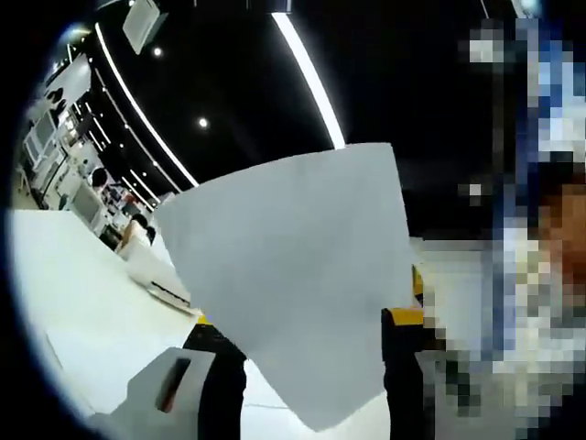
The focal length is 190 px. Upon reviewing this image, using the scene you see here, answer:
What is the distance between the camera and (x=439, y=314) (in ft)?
4.84

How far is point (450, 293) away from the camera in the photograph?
5.285 feet

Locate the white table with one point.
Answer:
(64, 302)

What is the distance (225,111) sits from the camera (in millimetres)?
2221

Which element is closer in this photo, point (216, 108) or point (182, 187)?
point (216, 108)

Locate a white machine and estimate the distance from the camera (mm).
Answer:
[151, 270], 544 mm

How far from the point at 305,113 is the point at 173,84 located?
7.493 feet

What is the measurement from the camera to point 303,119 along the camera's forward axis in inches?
82.95

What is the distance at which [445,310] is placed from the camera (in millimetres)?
1486

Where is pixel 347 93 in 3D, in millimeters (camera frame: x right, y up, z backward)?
(391, 1323, -1669)

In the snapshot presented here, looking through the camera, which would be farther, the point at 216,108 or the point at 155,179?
the point at 155,179

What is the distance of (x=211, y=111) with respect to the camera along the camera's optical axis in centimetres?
226.0

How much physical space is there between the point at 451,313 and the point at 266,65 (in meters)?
3.32

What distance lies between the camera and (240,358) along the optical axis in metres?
0.07

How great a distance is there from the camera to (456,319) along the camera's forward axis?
133.7 centimetres

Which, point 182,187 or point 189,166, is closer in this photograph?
point 189,166

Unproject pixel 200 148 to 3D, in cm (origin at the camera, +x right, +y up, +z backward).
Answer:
(-201.3, 132.5, -295.0)

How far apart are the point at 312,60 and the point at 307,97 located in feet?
2.09

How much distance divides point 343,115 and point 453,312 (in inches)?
95.47
